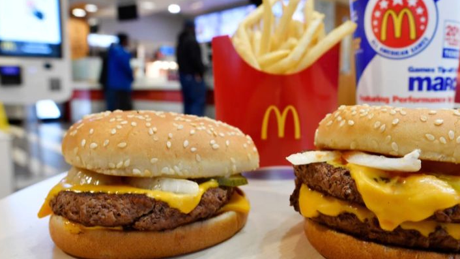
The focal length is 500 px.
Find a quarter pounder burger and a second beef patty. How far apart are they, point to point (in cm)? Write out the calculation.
Quarter pounder burger: pixel (148, 186), depth ≈ 25.1 cm
Second beef patty: pixel (133, 209), depth ≈ 23.9 cm
Difference across the image ≈ 1.0 cm
Depth difference = 25.1 - 23.9 = 1.2 cm
Straight-line distance = sqrt(difference across the image^2 + depth difference^2) = sqrt(1.0^2 + 1.2^2) = 1.6 cm
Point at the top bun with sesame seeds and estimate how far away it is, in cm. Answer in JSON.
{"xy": [432, 135], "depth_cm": 22.1}
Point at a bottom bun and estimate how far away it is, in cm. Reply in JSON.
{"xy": [143, 239], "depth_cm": 23.8}
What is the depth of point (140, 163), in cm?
24.7
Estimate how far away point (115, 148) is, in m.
0.247
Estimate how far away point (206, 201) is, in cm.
25.8
